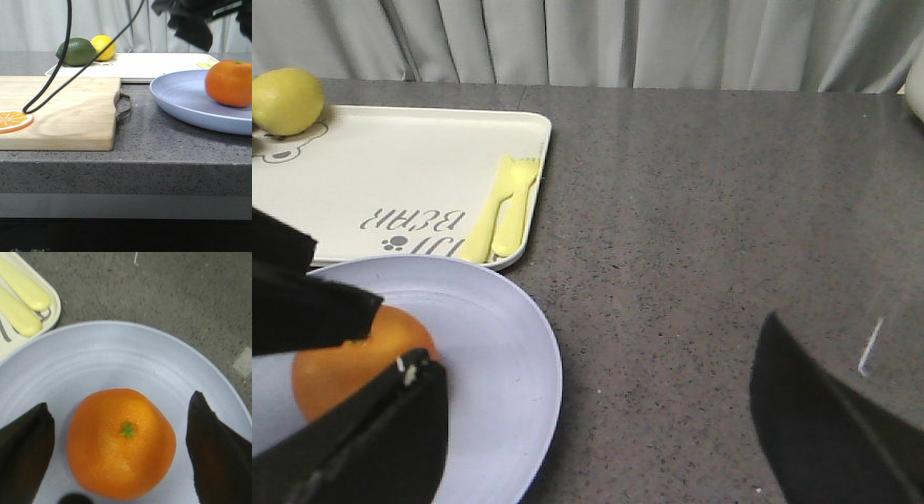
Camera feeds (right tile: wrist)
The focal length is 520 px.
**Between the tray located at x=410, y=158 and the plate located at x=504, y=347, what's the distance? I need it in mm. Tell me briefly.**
~275 millimeters

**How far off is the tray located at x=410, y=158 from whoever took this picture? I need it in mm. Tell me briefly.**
About 526 millimeters from the camera.

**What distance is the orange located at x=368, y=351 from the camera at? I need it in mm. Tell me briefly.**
Close to 263 millimeters.

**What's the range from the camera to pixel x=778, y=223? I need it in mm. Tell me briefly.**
I'd say 448 millimeters.

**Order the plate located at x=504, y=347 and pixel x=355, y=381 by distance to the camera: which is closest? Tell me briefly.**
Pixel x=355, y=381 is in front.

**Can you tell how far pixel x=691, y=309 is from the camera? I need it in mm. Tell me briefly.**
It's 369 millimeters away.

